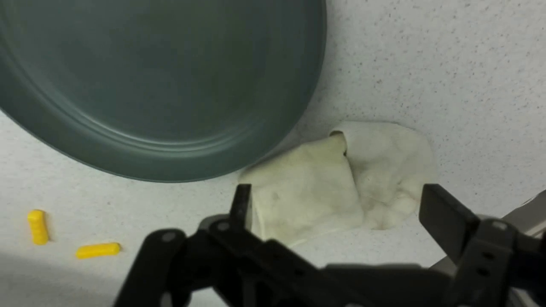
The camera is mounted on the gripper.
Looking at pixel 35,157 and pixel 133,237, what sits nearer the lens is pixel 35,157.
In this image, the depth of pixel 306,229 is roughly 14 inches.
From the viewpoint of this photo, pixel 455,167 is 13 inches away.
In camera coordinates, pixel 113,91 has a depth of 10 inches.
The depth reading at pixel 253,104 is 11 inches.
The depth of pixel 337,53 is 10 inches.
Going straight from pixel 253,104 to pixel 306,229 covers 6 inches.
